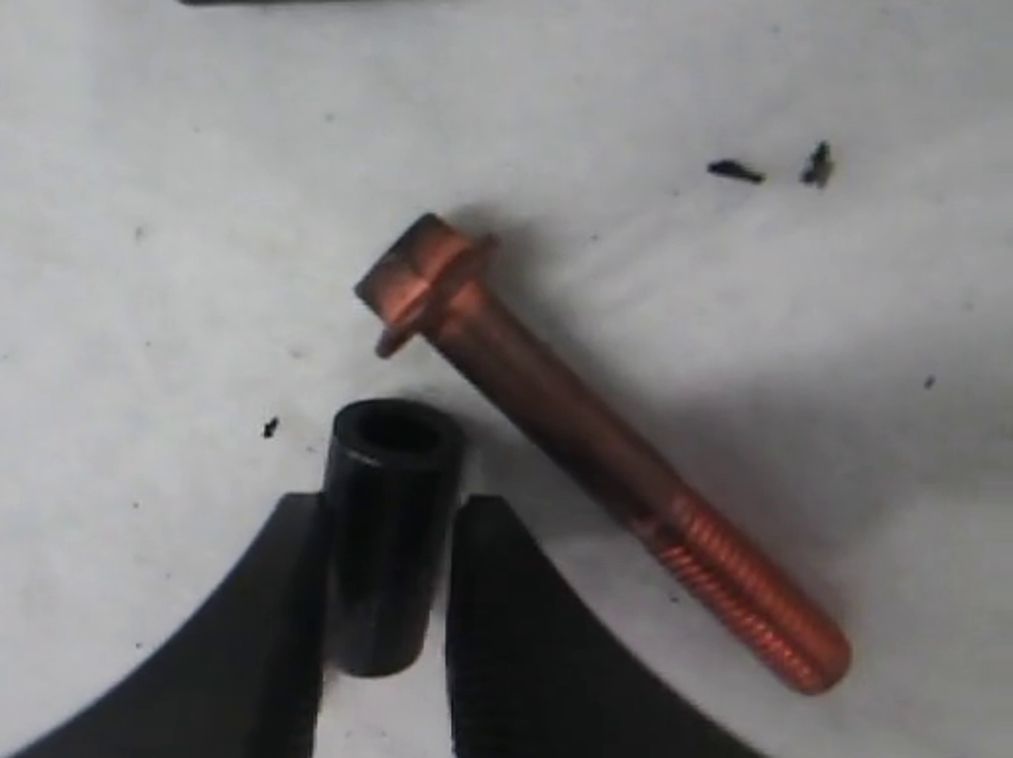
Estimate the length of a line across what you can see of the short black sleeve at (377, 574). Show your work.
Real span ≈ 3.5 cm
Edge pixels: (361, 675), (405, 401)
Span in the image = √((405 − 361)² + (675 − 401)²) = 278 px
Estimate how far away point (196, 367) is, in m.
0.15
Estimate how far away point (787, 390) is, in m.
0.12
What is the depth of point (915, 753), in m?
0.12
